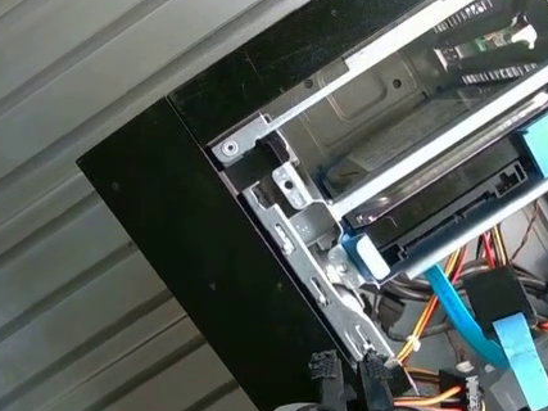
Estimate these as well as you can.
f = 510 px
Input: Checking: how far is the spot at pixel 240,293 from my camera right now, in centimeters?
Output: 16.8 centimeters
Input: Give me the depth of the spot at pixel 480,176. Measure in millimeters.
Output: 182 millimeters
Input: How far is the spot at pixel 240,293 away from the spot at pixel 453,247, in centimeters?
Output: 8.3 centimeters
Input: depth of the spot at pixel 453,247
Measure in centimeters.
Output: 19.0 centimeters
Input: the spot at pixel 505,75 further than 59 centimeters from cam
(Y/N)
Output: N
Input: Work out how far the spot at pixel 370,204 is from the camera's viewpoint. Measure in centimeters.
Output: 19.1 centimeters
